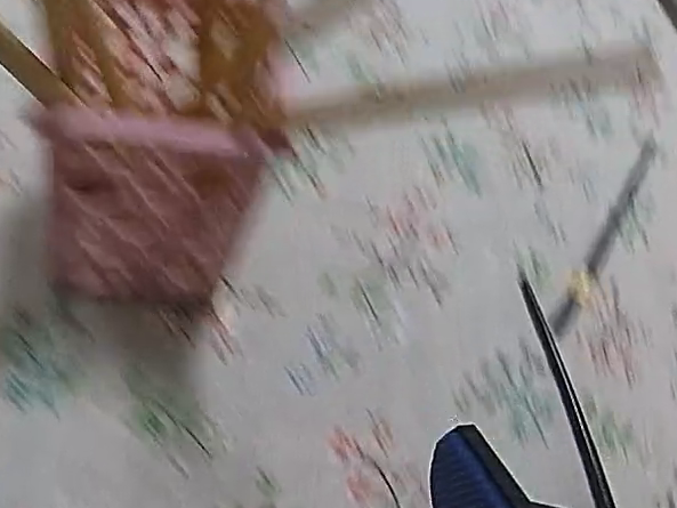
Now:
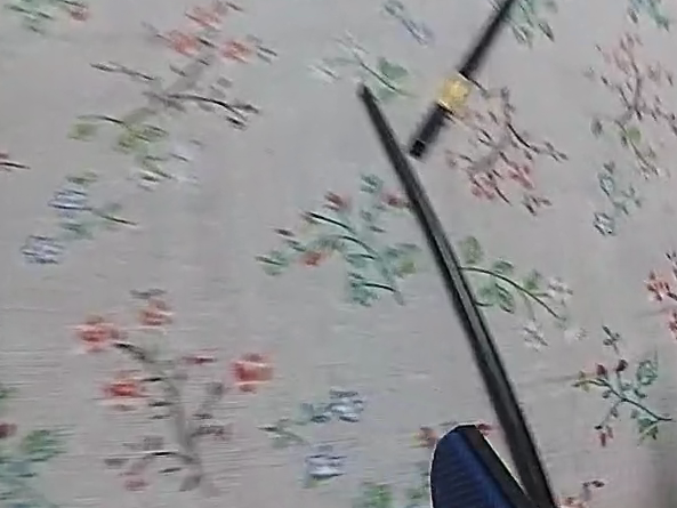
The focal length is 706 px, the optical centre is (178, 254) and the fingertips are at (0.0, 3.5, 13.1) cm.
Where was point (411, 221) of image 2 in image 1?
[551, 380]
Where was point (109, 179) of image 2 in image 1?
[347, 327]
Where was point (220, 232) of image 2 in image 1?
[426, 376]
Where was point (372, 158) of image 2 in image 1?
[527, 330]
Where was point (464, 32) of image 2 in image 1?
[587, 235]
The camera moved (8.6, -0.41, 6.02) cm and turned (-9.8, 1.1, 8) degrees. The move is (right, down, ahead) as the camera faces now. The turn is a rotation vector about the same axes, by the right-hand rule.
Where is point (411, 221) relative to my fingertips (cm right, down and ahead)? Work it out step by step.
Same point in image 1: (551, 380)
Lens distortion: too large to triangulate
Estimated depth ≈ 22.4 cm
Right of the camera ≈ 7.7 cm
Down from the camera ≈ -1.1 cm
Offset = (right, down, depth) - fingertips = (7.7, -1.1, 22.4) - (0.0, 3.5, 13.1) = (7.7, -4.6, 9.3) cm
Between the fingers? no
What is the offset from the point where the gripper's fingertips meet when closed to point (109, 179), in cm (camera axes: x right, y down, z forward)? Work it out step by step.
Same point in image 1: (347, 327)
Lens distortion: small
Without the rotation = (347, 327) rotated by (9.8, -1.1, -8) degrees = (333, 183)
Parallax in x = 333 - 109 = 224 px
Pixels from centre = 333 - 178 = 155 px
Depth = (focal length × move right - pixels from centre × move ahead) / parallax = (706 × 8.6 - 155 × 6.02) / 224 = (6071.6 - 933.1) / 224 = 5138.5 / 224 = 22.9 cm
Right of the camera = (x - centre x) × depth / focal length = (109 - 178) × 22.9 / 706 = -2.2 cm
Down from the camera = (y - centre y) × depth / focal length = (179 - 254) × 22.9 / 706 = -2.4 cm
Offset = (right, down, depth) - fingertips = (-2.2, -2.4, 22.9) - (0.0, 3.5, 13.1) = (-2.2, -5.9, 9.8) cm
Between the fingers? no
